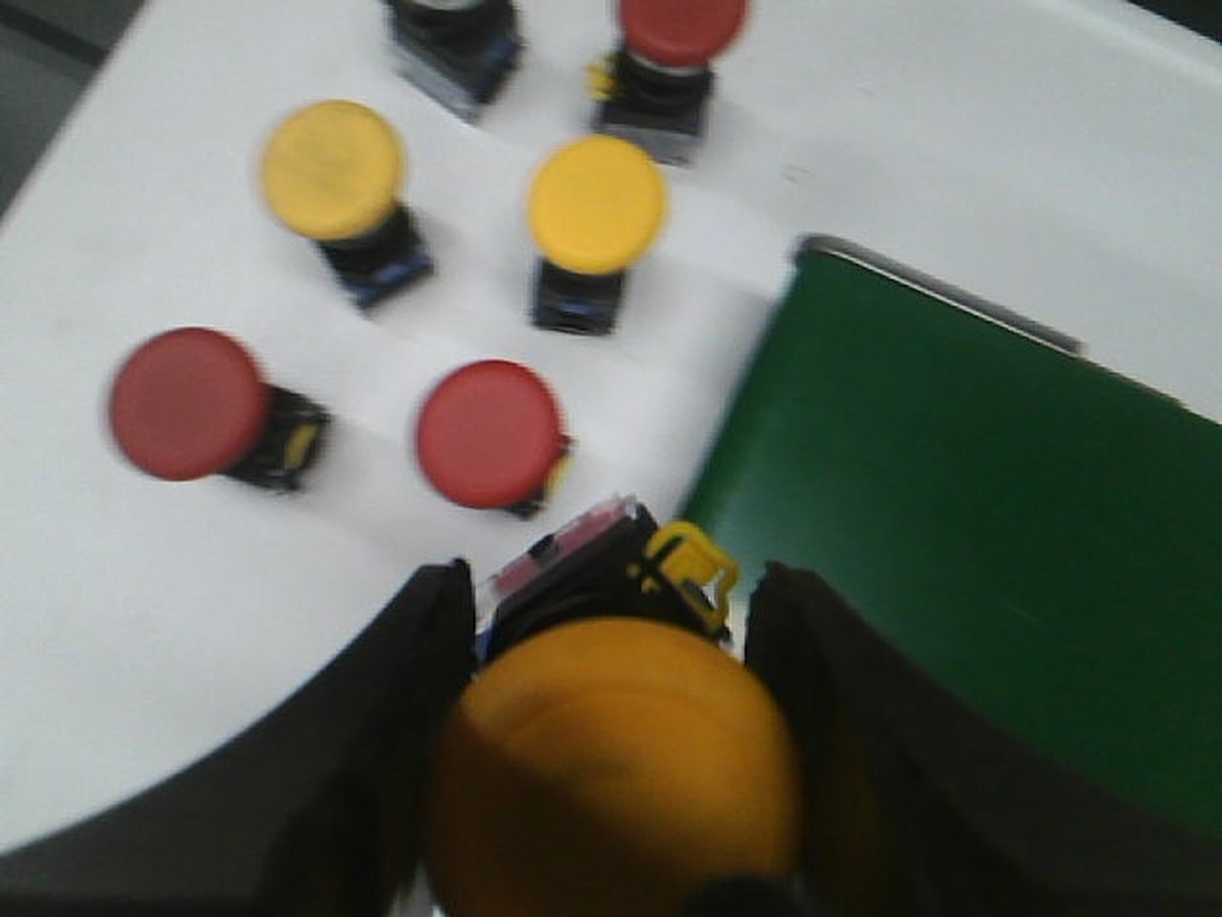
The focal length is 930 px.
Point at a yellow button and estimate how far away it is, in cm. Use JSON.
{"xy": [596, 209], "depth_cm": 24.5}
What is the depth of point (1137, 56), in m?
0.347
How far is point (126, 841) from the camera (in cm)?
6.3
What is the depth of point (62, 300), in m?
0.306
